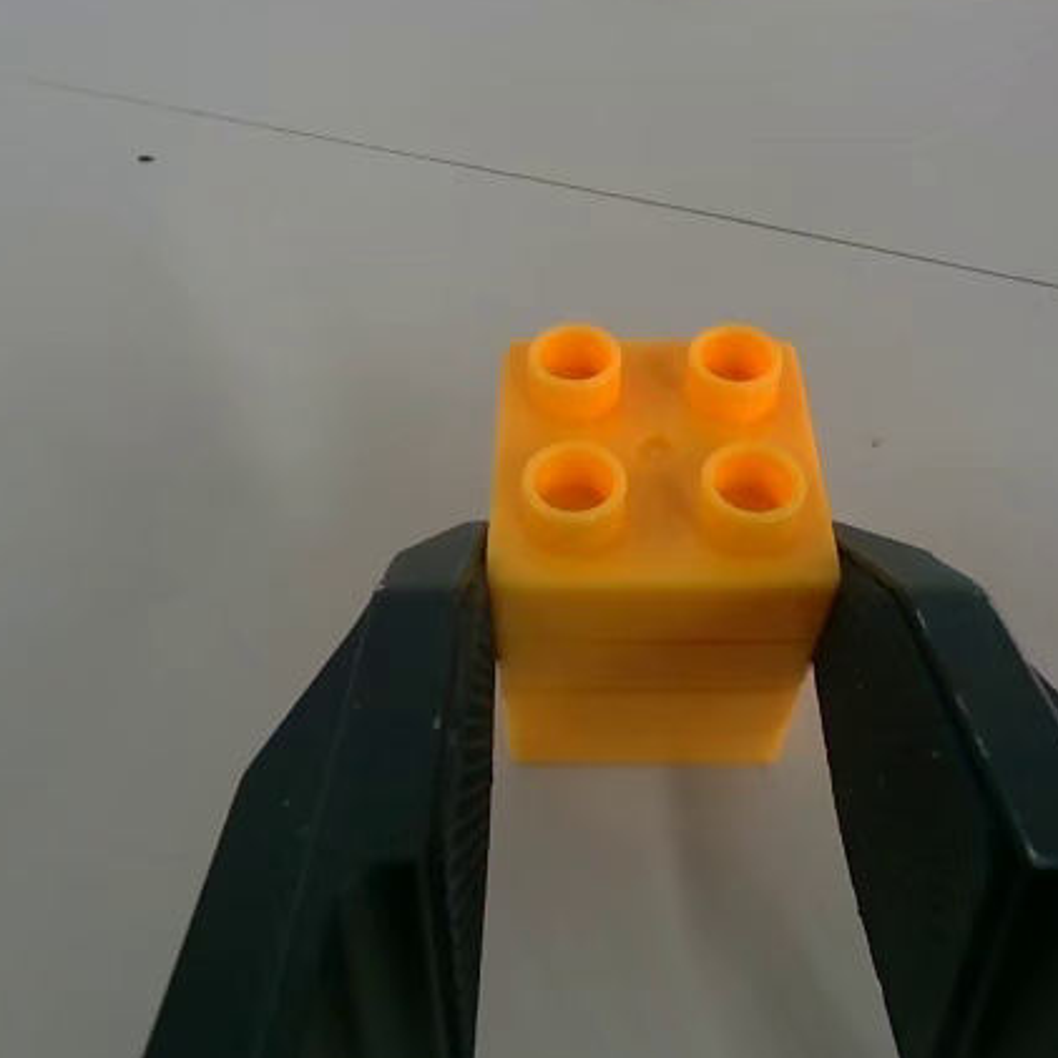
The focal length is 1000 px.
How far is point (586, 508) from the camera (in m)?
0.091
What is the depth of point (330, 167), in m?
0.192
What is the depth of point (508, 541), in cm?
8.7
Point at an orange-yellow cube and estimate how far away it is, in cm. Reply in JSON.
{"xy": [662, 541], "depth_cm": 8.7}
